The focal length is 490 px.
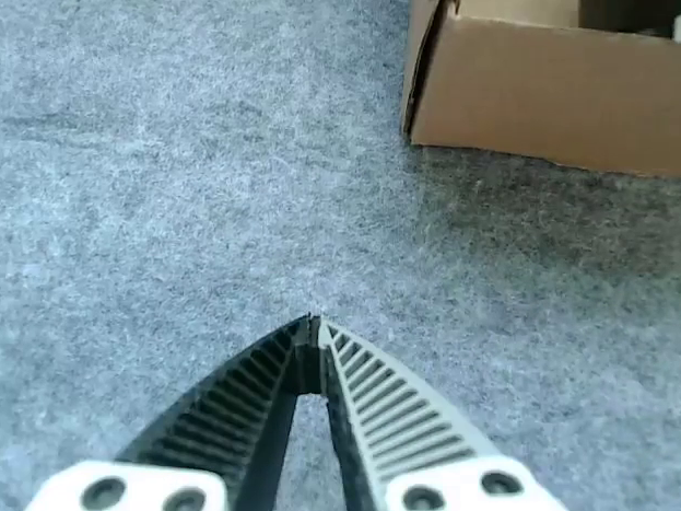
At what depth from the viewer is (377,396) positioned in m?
0.097

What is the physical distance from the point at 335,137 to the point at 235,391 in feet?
0.319

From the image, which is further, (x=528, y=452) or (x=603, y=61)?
(x=528, y=452)

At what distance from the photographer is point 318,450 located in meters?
0.141

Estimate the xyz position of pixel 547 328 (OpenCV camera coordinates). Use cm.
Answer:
(6.2, 2.2, 15.0)

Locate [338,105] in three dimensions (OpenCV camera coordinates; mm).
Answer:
(-1, -52, 170)

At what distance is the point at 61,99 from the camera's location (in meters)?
0.171

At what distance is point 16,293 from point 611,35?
0.173 meters

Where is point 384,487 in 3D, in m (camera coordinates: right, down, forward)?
(0.007, 0.036, 0.077)

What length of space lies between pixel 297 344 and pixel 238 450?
35 millimetres

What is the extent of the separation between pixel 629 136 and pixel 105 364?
16.5 centimetres

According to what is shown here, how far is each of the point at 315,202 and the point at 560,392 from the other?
93mm

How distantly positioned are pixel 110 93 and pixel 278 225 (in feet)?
0.253

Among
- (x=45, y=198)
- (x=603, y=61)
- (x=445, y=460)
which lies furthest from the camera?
(x=45, y=198)

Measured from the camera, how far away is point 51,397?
145mm

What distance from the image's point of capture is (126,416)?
143 millimetres

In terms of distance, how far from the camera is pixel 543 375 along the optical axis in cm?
14.6

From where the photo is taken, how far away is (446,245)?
157 mm

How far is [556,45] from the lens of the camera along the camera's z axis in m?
0.107

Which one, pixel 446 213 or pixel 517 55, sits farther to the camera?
pixel 446 213

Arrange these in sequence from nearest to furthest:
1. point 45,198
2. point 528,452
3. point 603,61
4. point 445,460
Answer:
point 445,460
point 603,61
point 528,452
point 45,198

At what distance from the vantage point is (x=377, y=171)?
0.163 m

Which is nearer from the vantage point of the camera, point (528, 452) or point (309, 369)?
point (309, 369)
